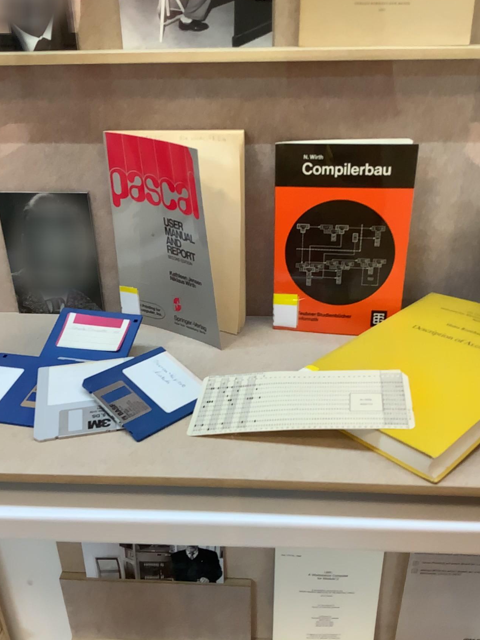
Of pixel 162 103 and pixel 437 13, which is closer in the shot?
pixel 437 13

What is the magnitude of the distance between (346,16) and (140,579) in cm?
88

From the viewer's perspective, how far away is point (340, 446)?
1.62ft

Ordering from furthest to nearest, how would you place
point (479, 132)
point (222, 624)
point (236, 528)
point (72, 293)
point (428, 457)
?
point (222, 624)
point (72, 293)
point (479, 132)
point (236, 528)
point (428, 457)

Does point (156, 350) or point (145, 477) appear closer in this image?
point (145, 477)

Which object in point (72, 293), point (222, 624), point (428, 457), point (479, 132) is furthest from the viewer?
point (222, 624)

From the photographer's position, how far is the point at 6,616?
1089 mm

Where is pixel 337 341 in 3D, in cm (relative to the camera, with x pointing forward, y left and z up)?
(66, -11, -2)

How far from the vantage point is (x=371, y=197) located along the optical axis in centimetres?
62

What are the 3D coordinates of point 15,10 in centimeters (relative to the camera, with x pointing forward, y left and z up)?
(60, 22, 31)

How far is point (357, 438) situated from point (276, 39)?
0.39 metres

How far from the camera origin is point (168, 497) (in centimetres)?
49

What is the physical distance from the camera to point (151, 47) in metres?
0.60

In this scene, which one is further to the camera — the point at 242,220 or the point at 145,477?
the point at 242,220

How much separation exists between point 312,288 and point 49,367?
0.29 meters

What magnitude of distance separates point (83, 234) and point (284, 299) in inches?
9.6

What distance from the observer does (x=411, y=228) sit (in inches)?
26.3

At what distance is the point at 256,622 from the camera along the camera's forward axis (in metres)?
1.04

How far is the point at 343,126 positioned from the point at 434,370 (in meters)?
0.27

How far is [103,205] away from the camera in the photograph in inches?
26.7

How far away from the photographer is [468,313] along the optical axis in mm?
631

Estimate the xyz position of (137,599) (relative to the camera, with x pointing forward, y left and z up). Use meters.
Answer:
(1.02, 0.17, -0.47)

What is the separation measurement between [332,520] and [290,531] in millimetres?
35
